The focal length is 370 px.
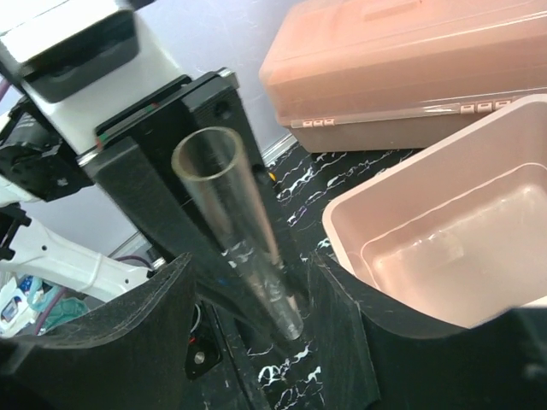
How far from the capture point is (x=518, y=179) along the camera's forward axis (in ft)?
1.648

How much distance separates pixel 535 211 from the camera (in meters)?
0.492

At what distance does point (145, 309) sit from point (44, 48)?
8.5 cm

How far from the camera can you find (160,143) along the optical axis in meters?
0.159

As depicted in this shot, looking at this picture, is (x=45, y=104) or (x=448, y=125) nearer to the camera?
(x=45, y=104)

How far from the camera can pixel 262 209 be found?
16.6 cm

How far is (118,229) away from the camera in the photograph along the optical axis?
0.860 meters

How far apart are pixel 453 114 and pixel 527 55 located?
0.108m

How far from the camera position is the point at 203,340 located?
2.040ft

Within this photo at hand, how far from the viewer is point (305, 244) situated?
0.640 metres

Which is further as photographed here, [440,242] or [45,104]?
[440,242]

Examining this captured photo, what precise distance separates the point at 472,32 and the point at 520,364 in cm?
49.5

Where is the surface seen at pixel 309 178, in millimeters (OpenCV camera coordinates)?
(69, -51, 718)

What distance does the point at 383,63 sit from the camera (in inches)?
19.88

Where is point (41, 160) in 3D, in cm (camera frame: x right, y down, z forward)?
(-15.4, -3.0, 23.7)

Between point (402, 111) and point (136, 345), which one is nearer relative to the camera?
point (136, 345)

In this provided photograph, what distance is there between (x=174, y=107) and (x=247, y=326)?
51.1cm

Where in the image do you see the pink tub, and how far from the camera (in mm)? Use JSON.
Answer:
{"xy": [441, 184], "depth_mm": 483}
